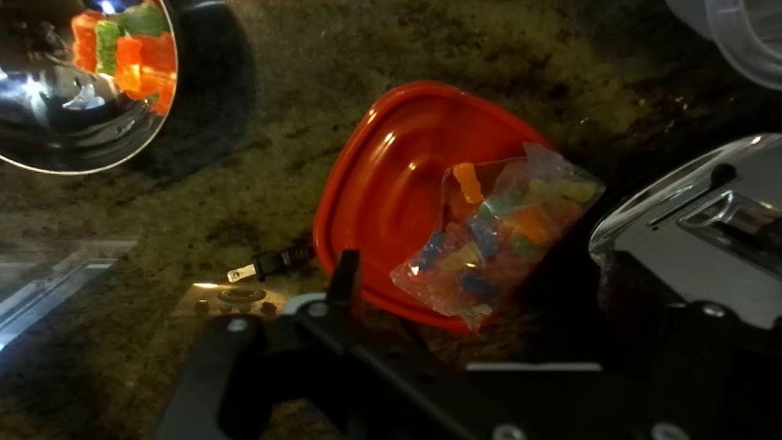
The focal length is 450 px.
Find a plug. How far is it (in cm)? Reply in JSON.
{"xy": [272, 263], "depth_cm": 29.5}
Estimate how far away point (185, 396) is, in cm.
8.6
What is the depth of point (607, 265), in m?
0.156
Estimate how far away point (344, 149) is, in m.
0.281
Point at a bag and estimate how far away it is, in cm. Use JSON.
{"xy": [495, 233], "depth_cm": 28.4}
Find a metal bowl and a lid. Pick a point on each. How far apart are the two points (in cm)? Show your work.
Metal bowl: at (85, 131), depth: about 23.4 cm
Lid: at (391, 165), depth: about 29.0 cm
Offset in the image plane: about 15.9 cm
Depth offset = 29.0 - 23.4 = 5.6 cm
Straight-line distance = sqrt(offset in the image plane^2 + depth offset^2) = sqrt(15.9^2 + 5.6^2) = 16.9 cm
